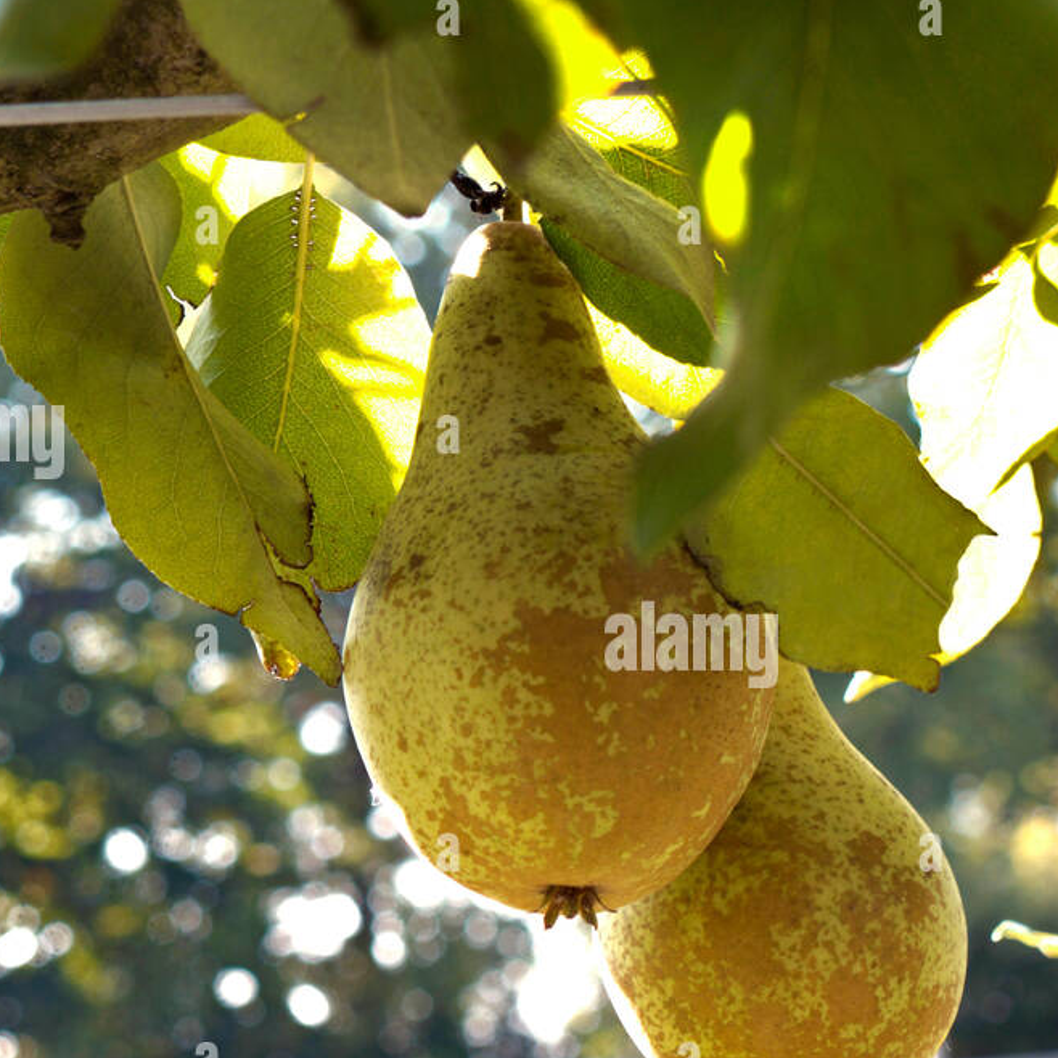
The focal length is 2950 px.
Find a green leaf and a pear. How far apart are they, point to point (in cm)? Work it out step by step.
Green leaf: at (840, 156), depth: about 36.8 cm
Pear: at (544, 618), depth: about 47.7 cm
Offset across the image: about 6.8 cm
Depth offset = 47.7 - 36.8 = 10.9 cm
Straight-line distance = sqrt(offset across the image^2 + depth offset^2) = sqrt(6.8^2 + 10.9^2) = 12.8 cm
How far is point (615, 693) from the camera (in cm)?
47.6
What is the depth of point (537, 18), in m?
0.356
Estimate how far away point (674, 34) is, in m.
0.357
